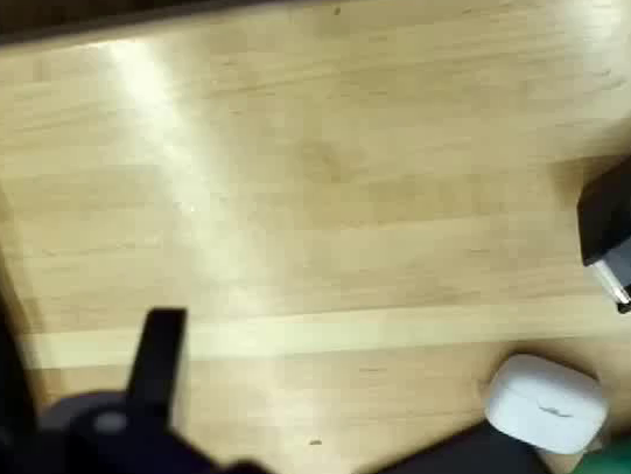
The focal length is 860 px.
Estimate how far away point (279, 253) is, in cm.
49.1
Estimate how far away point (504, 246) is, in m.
0.464
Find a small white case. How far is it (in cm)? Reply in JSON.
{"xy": [546, 403], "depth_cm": 47.0}
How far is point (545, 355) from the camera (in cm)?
49.0
